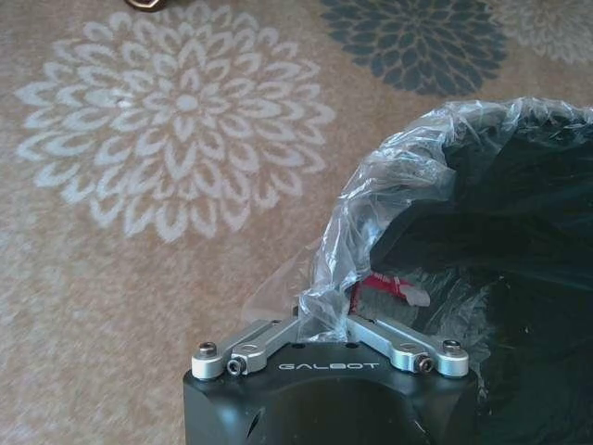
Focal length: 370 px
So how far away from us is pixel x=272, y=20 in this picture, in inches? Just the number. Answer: 25.5
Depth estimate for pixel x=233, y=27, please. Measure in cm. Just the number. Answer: 62.7
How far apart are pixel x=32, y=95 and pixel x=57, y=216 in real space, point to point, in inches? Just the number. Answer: 7.9
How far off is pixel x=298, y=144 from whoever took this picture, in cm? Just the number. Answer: 55.6
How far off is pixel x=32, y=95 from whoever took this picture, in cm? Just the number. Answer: 51.6
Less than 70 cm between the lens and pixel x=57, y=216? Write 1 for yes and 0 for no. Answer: 1
